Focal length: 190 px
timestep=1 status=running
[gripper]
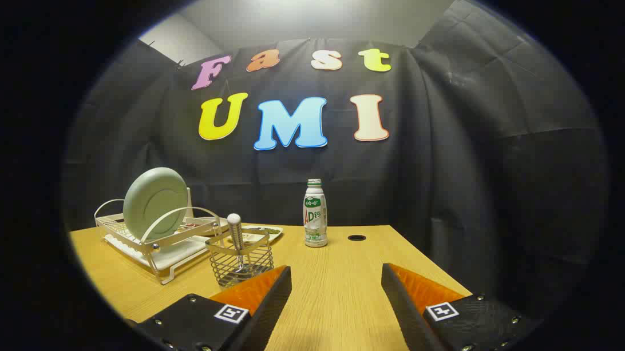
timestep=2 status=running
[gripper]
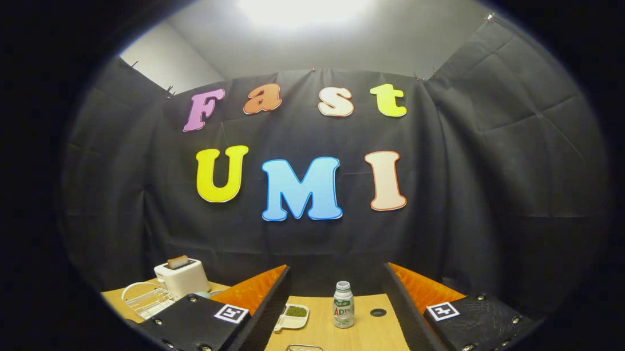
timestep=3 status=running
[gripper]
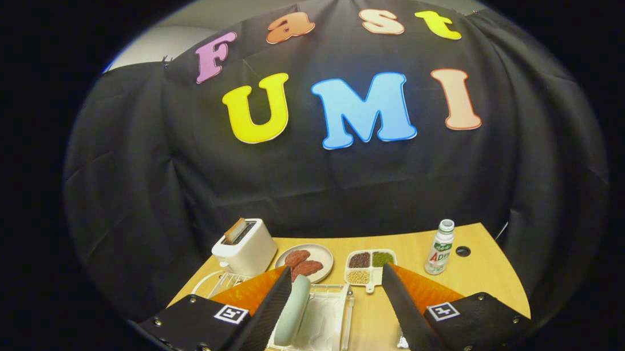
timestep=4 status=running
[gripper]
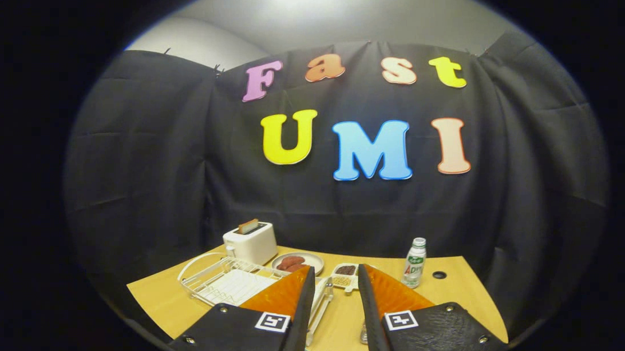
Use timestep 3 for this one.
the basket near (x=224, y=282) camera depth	18.3 inches
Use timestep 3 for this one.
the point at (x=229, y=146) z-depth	29.3 inches
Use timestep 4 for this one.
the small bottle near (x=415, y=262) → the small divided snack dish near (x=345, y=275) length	9.8 inches
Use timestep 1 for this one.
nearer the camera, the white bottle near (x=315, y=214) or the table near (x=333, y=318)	the table
